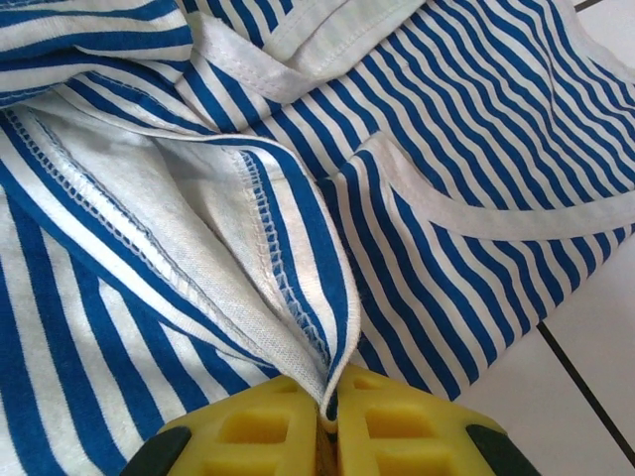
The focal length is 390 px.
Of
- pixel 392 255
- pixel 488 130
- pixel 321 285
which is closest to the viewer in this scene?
pixel 321 285

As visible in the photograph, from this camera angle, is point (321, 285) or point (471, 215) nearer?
point (321, 285)

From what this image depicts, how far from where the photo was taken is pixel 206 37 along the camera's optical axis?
0.125 meters

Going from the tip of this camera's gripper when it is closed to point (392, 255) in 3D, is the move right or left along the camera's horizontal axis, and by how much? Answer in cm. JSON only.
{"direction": "right", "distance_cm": 2.4}

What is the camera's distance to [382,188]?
139mm

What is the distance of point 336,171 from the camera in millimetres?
143

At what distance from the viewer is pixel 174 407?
0.324 feet

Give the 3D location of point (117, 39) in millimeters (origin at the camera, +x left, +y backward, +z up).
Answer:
(54, -105, 55)

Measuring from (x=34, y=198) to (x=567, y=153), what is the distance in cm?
20.0

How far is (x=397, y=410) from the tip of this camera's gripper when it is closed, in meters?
0.026

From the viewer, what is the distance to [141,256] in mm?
95

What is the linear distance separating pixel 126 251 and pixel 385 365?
8.2 centimetres

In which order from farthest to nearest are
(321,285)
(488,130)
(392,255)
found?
1. (488,130)
2. (392,255)
3. (321,285)

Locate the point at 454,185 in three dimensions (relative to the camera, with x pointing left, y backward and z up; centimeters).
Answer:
(-5.4, -15.2, 2.2)

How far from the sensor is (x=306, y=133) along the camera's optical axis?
0.145 metres

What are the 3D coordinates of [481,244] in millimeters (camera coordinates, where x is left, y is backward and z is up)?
(-62, -146, -1)

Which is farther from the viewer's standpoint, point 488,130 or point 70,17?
point 488,130

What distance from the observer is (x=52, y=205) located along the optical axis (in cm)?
9.9

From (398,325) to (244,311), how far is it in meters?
0.060

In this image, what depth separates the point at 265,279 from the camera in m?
0.099

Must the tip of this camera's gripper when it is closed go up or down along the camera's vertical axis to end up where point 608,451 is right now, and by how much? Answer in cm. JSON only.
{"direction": "down", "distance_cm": 4.2}

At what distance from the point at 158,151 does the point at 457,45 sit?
0.144 metres

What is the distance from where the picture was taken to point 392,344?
0.127 m

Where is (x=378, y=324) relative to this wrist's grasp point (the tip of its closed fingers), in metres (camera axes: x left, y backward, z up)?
(-0.018, -0.034, 0.008)

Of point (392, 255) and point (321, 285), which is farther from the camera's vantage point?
point (392, 255)

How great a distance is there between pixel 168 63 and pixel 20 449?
0.356 ft

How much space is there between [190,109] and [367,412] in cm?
10.3
